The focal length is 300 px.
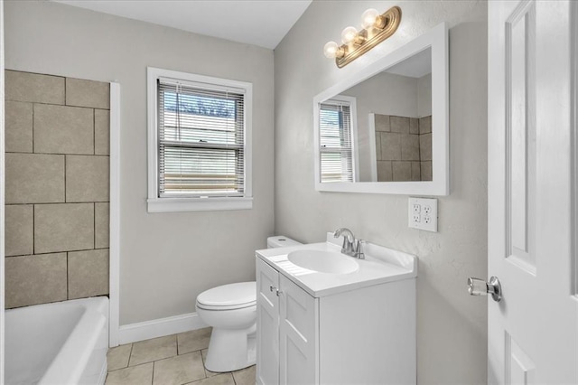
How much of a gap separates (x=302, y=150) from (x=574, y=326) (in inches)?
71.5

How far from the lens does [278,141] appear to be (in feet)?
8.57

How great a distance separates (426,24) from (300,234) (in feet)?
5.02

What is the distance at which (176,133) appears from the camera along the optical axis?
238 centimetres

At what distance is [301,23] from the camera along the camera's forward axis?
2.22 m

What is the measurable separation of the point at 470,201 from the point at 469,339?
1.62 feet

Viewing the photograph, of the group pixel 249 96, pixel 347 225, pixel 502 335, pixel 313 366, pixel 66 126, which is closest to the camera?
pixel 502 335

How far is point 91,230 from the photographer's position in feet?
7.00

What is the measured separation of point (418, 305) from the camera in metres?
1.28

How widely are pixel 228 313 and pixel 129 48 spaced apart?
80.9 inches

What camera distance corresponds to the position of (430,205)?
119 cm

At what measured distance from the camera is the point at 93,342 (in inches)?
55.5

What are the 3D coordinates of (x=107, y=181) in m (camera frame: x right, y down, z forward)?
(-1.33, -0.08, 2.17)

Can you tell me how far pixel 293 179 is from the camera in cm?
234

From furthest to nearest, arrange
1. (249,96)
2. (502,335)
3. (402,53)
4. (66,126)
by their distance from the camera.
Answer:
(249,96) → (66,126) → (402,53) → (502,335)

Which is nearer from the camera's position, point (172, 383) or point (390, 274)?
point (390, 274)

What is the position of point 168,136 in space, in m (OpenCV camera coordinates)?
(-0.96, -0.44, 2.36)

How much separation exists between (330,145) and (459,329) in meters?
1.13

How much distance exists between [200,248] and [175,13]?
1811 millimetres

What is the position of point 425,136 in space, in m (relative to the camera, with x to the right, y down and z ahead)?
(0.56, -0.23, 1.21)

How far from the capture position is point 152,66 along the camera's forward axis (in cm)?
230

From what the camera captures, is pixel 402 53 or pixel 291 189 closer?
pixel 402 53

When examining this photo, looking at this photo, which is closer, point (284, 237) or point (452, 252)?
point (452, 252)
